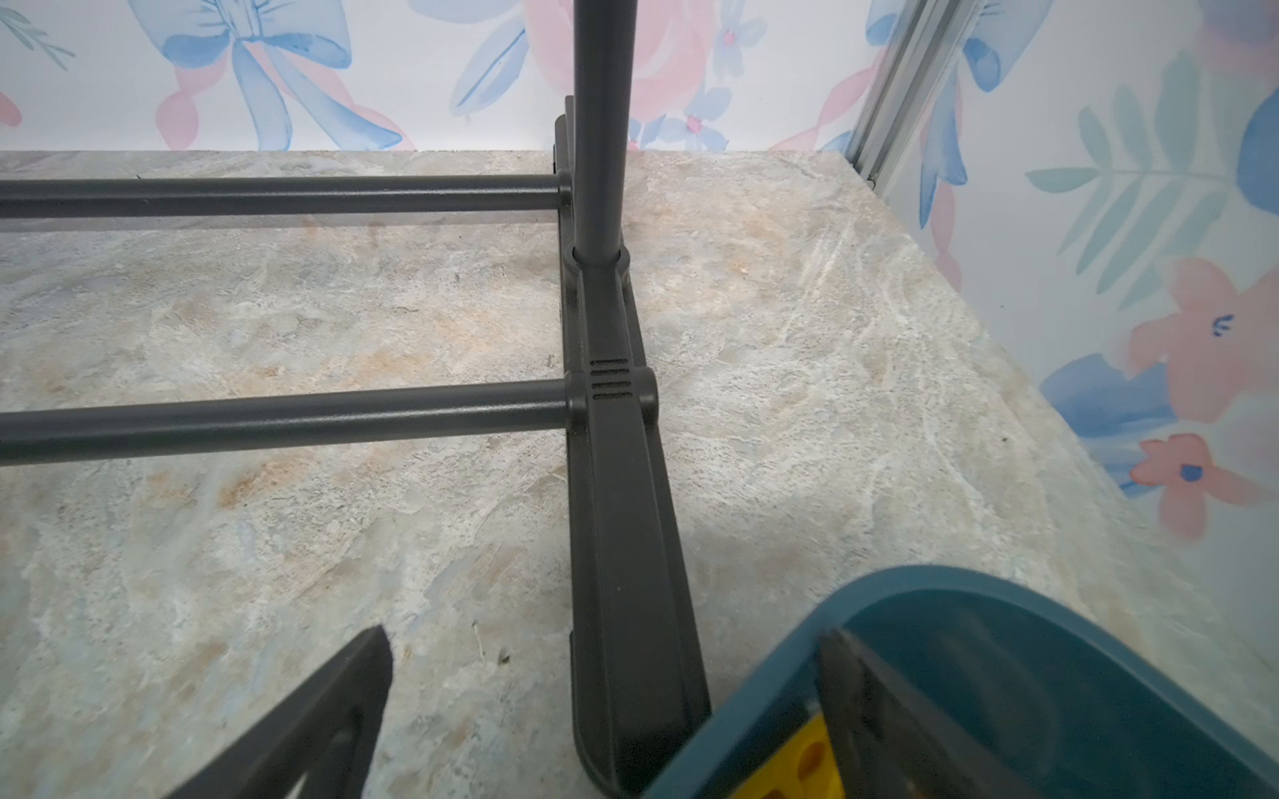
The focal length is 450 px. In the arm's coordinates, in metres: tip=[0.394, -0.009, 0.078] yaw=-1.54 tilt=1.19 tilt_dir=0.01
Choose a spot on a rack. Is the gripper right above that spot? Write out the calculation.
Rack: at (641, 700)
Spot straight below the gripper: (611, 678)
Error right in the picture: about 0.008 m
Error up in the picture: about -0.004 m
Picture right, in the arm's axes = (cos(yaw), sin(yaw)) = (cos(-1.54), sin(-1.54)) = (0.031, -1.000)
Picture up, in the arm's axes = (-sin(yaw), cos(yaw)) = (1.000, 0.031)
Move = error right * picture right + error up * picture up = 0.008 * (0.031, -1.000) + (-0.004) * (1.000, 0.031) = (-0.004, -0.008) m
Goal = tip + move = (0.394, -0.009) + (-0.004, -0.008) = (0.390, -0.017) m
Distance to move = sqrt((-0.004)^2 + (-0.008)^2) = 0.009 m
Lined up (within 0.02 m)? 0.009 < 0.02, so yes
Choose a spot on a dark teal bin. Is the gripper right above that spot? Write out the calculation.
Dark teal bin: at (1046, 689)
Spot straight below the gripper: (611, 678)
Error right in the picture: about 0.103 m
Error up in the picture: about -0.002 m
Picture right, in the arm's axes = (cos(yaw), sin(yaw)) = (cos(-1.54), sin(-1.54)) = (0.031, -1.000)
Picture up, in the arm's axes = (-sin(yaw), cos(yaw)) = (1.000, 0.031)
Move = error right * picture right + error up * picture up = 0.103 * (0.031, -1.000) + (-0.002) * (1.000, 0.031) = (0.001, -0.103) m
Goal = tip + move = (0.394, -0.009) + (0.001, -0.103) = (0.395, -0.112) m
Distance to move = sqrt(0.001^2 + (-0.103)^2) = 0.103 m
Lined up (within 0.02 m)? 0.103 >= 0.02, so no
